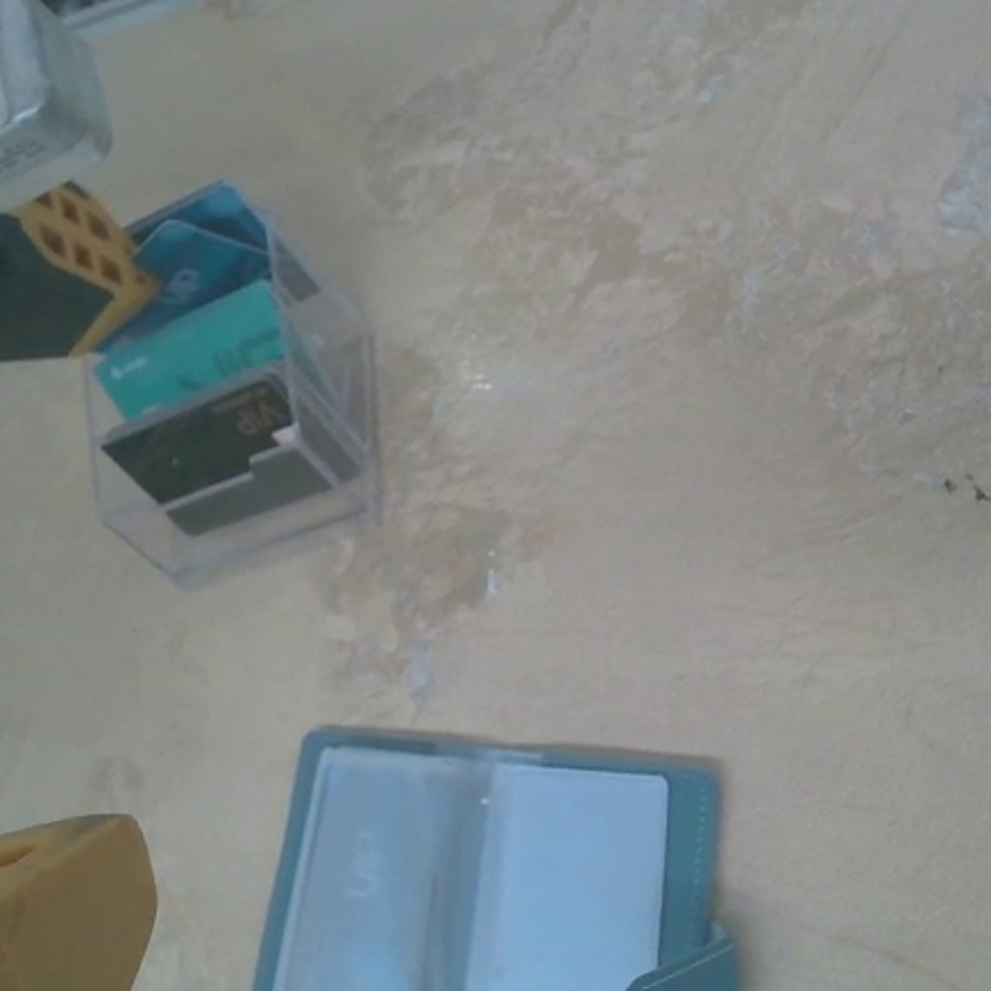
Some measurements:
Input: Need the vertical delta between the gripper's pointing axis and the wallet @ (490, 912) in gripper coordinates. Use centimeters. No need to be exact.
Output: down by 16
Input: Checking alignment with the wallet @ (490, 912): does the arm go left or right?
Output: left
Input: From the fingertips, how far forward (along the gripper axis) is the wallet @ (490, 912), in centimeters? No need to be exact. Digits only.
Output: 13
